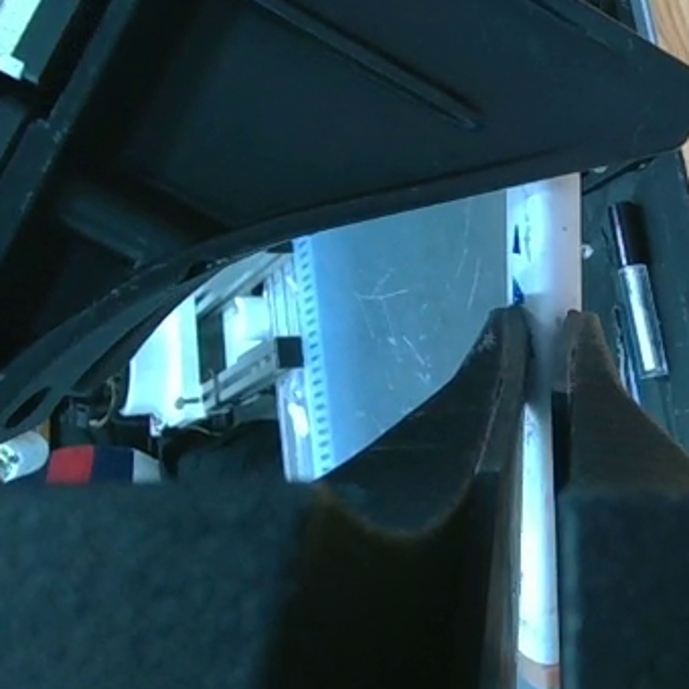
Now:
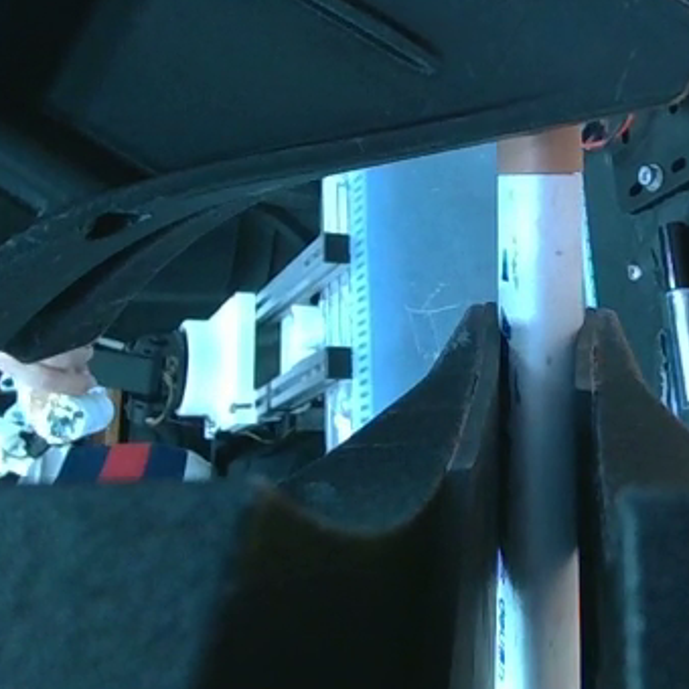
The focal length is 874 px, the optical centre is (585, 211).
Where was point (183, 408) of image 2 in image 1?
[127, 407]
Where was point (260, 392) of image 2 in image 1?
[207, 386]
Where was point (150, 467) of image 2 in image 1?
[97, 468]
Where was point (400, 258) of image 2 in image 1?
[346, 246]
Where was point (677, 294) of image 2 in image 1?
[629, 271]
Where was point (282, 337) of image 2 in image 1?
[225, 329]
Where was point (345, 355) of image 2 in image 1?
[295, 344]
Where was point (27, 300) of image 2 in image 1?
[111, 339]
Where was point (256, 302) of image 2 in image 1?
[196, 296]
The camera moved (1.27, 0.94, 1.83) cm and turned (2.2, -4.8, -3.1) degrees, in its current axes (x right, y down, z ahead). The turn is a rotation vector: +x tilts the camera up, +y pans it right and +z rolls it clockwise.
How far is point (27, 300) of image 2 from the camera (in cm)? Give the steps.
In image 1: (111, 339)
Lens distortion: too large to triangulate
Depth ≈ 11.5 cm
